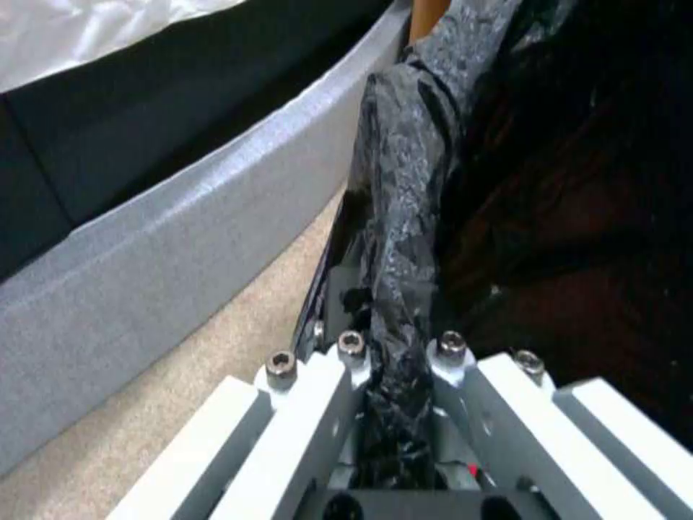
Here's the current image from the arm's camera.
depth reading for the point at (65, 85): 32.1 cm
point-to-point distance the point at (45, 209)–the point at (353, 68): 49.2 cm
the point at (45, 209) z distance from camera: 35.5 cm
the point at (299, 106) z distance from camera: 56.2 cm
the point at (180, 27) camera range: 38.5 cm
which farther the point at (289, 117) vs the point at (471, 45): the point at (289, 117)
